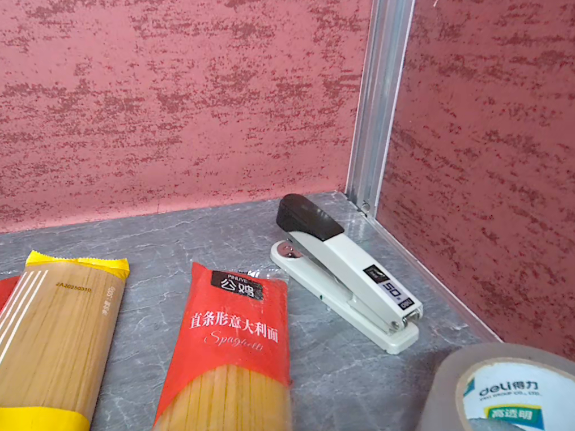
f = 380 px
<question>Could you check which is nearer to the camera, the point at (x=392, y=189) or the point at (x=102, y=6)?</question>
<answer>point at (x=102, y=6)</answer>
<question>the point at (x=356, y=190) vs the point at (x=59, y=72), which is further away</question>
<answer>point at (x=356, y=190)</answer>
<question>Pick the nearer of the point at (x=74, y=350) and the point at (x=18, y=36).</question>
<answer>point at (x=74, y=350)</answer>
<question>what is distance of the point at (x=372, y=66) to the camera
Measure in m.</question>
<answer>0.484</answer>
